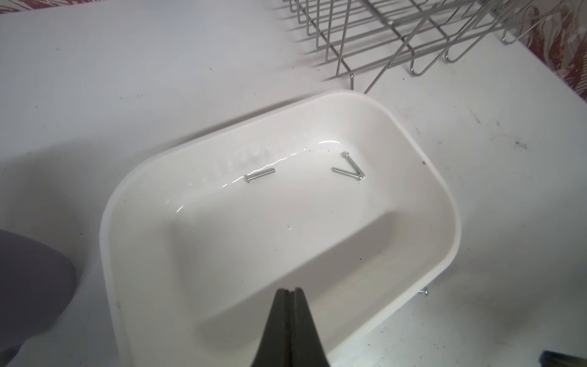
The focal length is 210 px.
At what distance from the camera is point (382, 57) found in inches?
12.76

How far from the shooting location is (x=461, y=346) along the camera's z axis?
0.187 metres

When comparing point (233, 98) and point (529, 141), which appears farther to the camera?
point (529, 141)

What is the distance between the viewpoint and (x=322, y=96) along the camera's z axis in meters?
0.196

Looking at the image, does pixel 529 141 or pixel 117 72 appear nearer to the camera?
pixel 117 72

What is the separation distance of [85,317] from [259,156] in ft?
0.621

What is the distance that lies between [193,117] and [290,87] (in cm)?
13.0

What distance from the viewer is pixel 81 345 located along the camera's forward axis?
0.521 ft

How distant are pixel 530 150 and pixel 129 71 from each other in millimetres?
548

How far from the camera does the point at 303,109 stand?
7.72 inches

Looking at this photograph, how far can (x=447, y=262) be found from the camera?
0.487 feet

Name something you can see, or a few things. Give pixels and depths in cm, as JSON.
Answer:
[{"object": "storage box", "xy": [139, 254], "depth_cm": 15.7}]

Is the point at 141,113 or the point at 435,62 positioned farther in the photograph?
the point at 435,62

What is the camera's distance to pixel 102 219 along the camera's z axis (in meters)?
0.133

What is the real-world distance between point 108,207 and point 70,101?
196 millimetres

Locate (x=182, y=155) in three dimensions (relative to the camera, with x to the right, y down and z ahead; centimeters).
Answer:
(-8.6, -1.8, 16.5)

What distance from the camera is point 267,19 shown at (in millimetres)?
329

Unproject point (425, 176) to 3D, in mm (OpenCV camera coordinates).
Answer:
(117, -2, 178)
